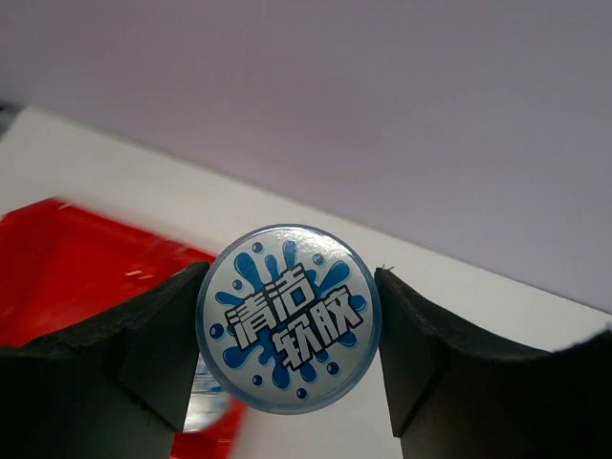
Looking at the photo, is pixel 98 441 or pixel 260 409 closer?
pixel 98 441

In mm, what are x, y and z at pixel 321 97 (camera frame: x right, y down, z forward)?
(12, -102, 282)

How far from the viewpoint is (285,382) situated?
11.9 cm

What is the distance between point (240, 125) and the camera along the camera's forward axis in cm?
34.4

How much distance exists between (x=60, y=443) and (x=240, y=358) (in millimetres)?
61

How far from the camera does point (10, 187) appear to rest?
394 mm

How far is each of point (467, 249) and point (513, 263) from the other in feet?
0.192

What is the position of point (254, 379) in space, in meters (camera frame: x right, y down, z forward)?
(-0.016, 0.047, 0.120)

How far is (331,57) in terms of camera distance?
247mm

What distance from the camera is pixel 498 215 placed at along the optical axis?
1.179ft

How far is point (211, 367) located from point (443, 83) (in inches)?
8.61

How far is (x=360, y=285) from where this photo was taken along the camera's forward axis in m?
0.124

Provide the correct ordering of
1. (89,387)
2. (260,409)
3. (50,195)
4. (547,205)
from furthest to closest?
(50,195) → (547,205) → (260,409) → (89,387)

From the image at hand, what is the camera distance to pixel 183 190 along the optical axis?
434 millimetres

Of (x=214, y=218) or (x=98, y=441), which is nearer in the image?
(x=98, y=441)

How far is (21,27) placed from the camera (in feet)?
0.997

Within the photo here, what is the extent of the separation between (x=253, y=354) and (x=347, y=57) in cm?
20.1

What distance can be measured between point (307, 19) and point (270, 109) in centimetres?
9.5

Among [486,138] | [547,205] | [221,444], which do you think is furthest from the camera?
[547,205]

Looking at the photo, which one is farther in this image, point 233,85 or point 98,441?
point 233,85

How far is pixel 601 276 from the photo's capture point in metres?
0.412

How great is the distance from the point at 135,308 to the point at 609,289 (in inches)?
20.61

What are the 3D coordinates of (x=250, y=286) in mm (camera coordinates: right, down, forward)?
(-19, 18, 126)
